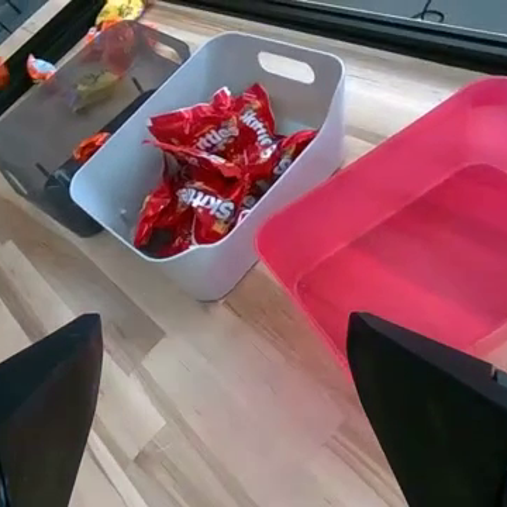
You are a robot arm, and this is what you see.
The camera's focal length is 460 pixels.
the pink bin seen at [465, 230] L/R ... right
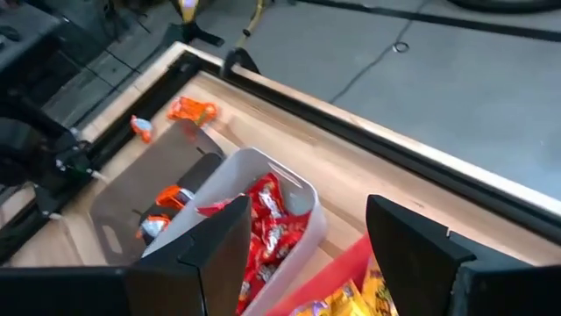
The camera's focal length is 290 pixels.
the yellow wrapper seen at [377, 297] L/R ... right
